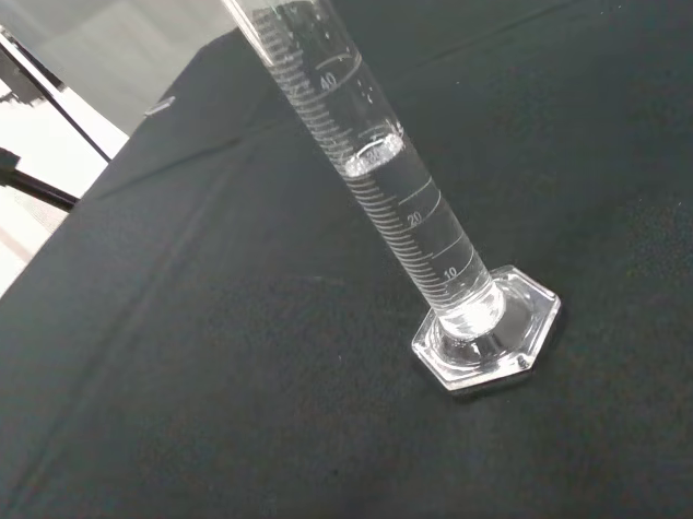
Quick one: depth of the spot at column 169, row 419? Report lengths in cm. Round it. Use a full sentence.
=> The spot at column 169, row 419 appears at a camera distance of 35 cm.
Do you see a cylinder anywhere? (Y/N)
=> Y
